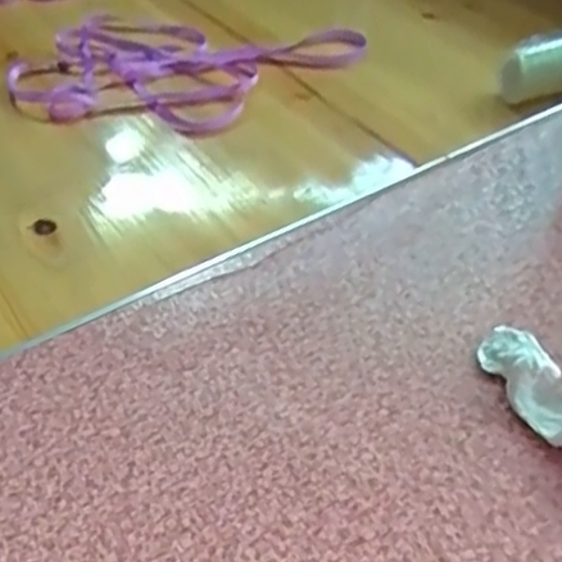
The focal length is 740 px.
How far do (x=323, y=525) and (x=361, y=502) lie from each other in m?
0.024

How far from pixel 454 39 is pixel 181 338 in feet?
1.657

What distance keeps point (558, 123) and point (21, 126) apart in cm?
48.1

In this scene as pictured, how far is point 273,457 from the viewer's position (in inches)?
15.91

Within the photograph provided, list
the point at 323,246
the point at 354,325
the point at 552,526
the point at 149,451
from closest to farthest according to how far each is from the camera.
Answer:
the point at 552,526
the point at 149,451
the point at 354,325
the point at 323,246

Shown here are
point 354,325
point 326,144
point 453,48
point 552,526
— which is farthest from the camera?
point 453,48

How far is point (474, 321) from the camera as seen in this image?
0.473 m

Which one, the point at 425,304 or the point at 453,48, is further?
the point at 453,48

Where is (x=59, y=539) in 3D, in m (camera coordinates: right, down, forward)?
(-0.115, 0.135, 0.372)

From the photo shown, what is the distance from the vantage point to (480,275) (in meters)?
0.503

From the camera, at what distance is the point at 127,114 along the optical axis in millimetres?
705

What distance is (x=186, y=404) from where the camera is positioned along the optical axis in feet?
1.415

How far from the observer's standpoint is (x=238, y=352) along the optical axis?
460mm

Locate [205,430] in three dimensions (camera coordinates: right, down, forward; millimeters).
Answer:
(-43, 86, 418)

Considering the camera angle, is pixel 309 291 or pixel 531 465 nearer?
pixel 531 465

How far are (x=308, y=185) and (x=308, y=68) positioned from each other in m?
0.120

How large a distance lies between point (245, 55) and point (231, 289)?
34.8 cm

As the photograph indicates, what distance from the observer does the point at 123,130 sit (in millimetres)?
682

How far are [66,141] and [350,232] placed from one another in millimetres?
298

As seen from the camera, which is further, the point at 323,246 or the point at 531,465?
the point at 323,246

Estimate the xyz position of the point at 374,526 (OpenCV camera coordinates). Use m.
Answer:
(0.048, 0.126, 0.374)

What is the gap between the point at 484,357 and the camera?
1.462ft

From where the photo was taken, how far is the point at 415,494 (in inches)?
15.22
